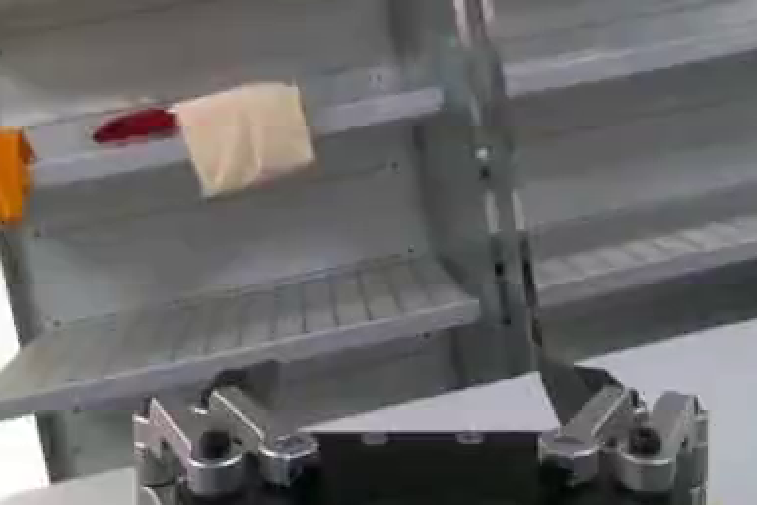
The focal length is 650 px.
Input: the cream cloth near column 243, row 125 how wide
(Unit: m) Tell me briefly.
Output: Maybe 0.191 m.
